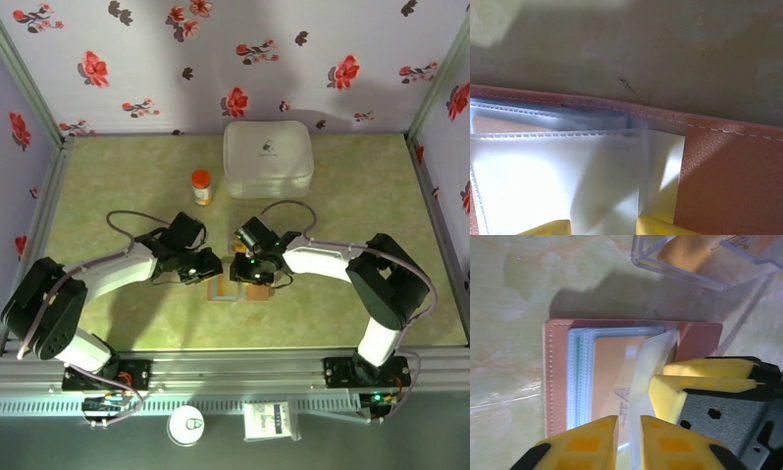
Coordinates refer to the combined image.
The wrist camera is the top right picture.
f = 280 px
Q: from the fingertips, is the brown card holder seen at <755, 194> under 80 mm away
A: yes
